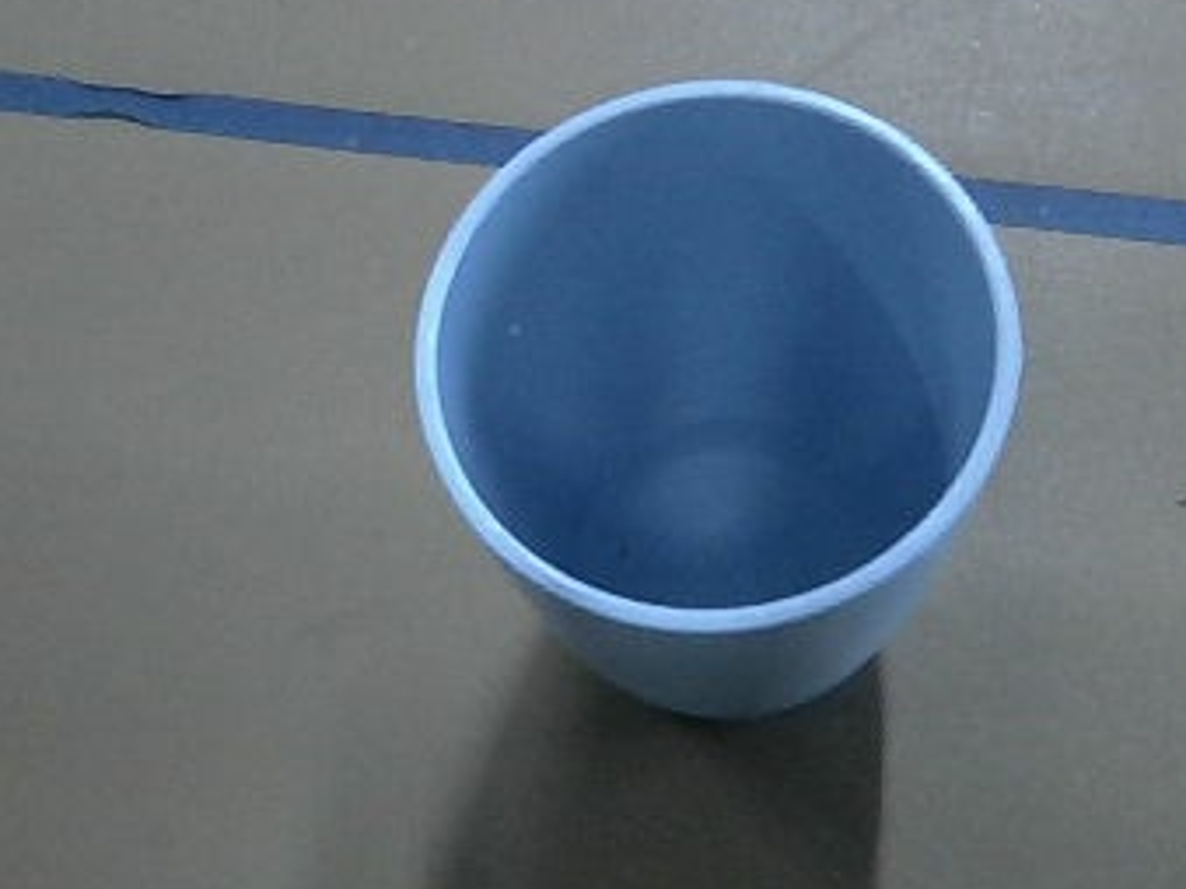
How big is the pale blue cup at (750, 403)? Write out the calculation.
True span ≈ 7.9 cm
Opposite edges: (509, 161), (927, 580)
Span in pixels = sqrt((927 - 509)^2 + (580 - 161)^2) = 592 px
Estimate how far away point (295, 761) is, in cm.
30.1
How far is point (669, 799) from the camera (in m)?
0.29
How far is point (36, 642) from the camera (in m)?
0.31
